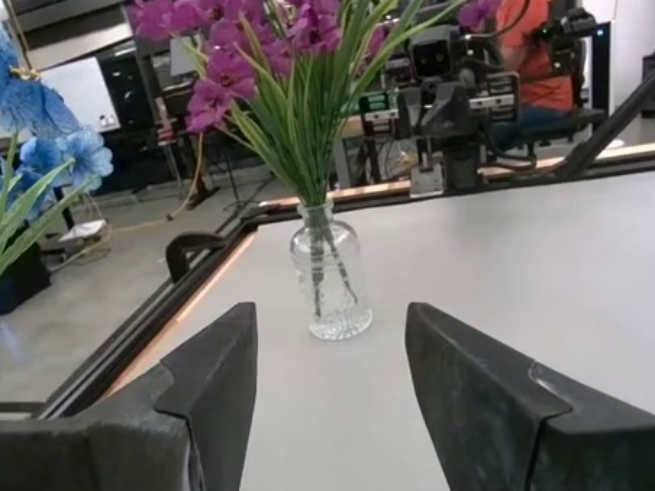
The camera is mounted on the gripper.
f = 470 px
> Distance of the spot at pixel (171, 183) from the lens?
Around 196.1 inches.
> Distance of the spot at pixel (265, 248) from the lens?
Around 28.2 inches.
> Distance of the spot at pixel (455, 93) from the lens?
Around 21.4 inches.
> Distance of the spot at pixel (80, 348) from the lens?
Around 96.1 inches.
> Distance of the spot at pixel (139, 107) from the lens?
Around 181.7 inches.
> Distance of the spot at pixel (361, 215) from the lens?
Around 30.4 inches.
